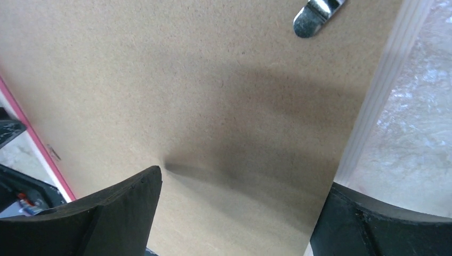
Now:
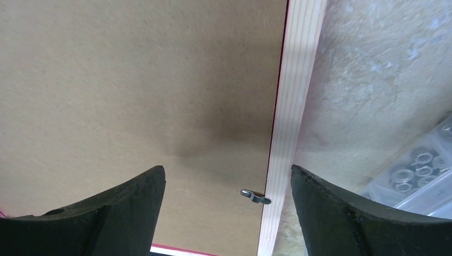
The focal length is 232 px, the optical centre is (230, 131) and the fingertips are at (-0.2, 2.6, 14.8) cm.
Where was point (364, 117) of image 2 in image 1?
[412, 182]
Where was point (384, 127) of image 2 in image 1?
[431, 194]
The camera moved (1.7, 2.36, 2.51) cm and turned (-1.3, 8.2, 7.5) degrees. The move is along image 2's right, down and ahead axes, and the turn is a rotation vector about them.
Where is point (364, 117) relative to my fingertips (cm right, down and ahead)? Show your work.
In image 1: (412, 182)
Lens distortion: small
Without the rotation = (412, 182) rotated by (1.3, -8.2, -7.5) degrees = (367, 152)
Disparity in y = 152 − 117 = 35 px
Pixels from centre = 152 − 131 = 21 px
Depth = (focal length × move down − pixels from centre × move ahead) / disparity = (232 × 2.36 − 21 × 2.51) / 35 = (547.52 − 52.71) / 35 = 494.81 / 35 = 14.1 cm
Right of the camera ≈ 8.3 cm
Down from the camera ≈ -0.8 cm
Offset = (right, down, depth) − fingertips = (8.3, -0.8, 14.1) − (-0.2, 2.6, 14.8) = (8.5, -3.4, -0.7) cm
Between the fingers? no
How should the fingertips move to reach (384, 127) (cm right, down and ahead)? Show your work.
In image 1: (431, 194)
Lens distortion: small
Without the rotation = (431, 194) rotated by (1.3, -8.2, -7.5) degrees = (384, 160)
Disparity in y = 160 − 127 = 33 px
Pixels from centre = 160 − 131 = 29 px
Depth = (focal length × move down − pixels from centre × move ahead) / disparity = (232 × 2.36 − 29 × 2.51) / 33 = (547.52 − 72.79) / 33 = 474.73 / 33 = 14.4 cm
Right of the camera ≈ 9.7 cm
Down from the camera ≈ -0.3 cm
Offset = (right, down, depth) − fingertips = (9.7, -0.3, 14.4) − (-0.2, 2.6, 14.8) = (9.9, -2.9, -0.4) cm
Between the fingers? no
